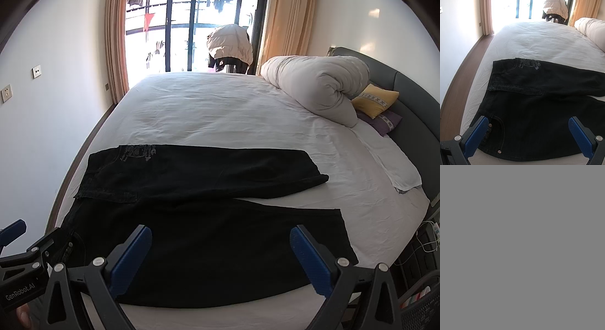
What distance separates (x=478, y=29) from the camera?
1.778 m

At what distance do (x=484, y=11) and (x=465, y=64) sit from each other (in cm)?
129.6

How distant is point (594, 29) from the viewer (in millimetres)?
933

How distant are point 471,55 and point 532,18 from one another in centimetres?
189.0

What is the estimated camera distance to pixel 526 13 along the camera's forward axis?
221.7 cm

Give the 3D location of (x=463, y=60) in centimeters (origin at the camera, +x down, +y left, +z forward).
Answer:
(-39.6, 100.5, 144.4)

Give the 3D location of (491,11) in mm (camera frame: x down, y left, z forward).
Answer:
(-1666, 753, 1776)

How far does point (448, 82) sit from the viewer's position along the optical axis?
1.023 m

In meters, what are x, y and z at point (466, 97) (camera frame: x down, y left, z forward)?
(0.173, 0.732, 1.119)

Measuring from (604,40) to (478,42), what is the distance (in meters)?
2.308

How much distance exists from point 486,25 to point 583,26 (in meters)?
2.022

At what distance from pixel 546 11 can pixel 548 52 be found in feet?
6.582

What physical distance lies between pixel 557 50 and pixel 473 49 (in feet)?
5.652

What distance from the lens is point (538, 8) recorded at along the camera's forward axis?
6.846 feet

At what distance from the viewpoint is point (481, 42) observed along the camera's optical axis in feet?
6.655

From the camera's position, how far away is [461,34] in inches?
47.42

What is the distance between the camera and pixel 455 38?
1.059 m

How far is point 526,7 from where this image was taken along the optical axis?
206.8cm
